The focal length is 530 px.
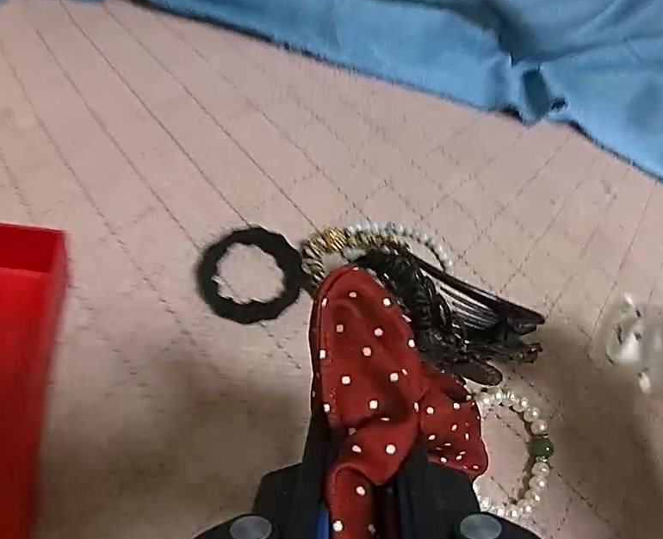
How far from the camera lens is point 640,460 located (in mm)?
274

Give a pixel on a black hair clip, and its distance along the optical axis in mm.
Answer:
[474,314], 261 mm

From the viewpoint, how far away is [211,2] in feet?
1.348

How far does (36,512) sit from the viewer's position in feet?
0.573

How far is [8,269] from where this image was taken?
0.226 meters

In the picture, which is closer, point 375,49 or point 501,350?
point 501,350

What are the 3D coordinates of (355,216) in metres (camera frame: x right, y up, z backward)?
(0.014, 0.032, -0.320)

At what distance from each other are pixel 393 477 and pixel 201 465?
0.142 metres

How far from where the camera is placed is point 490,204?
0.366m

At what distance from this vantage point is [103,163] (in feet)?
0.943

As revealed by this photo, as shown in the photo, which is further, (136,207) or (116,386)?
(136,207)

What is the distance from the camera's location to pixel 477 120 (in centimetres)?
42.9

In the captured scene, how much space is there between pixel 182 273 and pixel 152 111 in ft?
0.426

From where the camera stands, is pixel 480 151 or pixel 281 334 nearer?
pixel 281 334

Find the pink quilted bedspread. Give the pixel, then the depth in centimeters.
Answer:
(112, 143), 29.8 centimeters

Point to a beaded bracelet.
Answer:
(387, 235)

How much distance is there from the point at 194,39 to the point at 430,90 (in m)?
0.203

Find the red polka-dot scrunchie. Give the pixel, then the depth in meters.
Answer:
[385, 400], 0.107 meters

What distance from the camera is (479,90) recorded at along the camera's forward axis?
1.489 feet

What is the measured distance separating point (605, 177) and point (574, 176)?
0.048 m

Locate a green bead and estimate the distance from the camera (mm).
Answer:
(539, 447), 256 mm

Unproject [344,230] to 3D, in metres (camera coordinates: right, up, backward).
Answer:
(0.008, 0.023, -0.305)
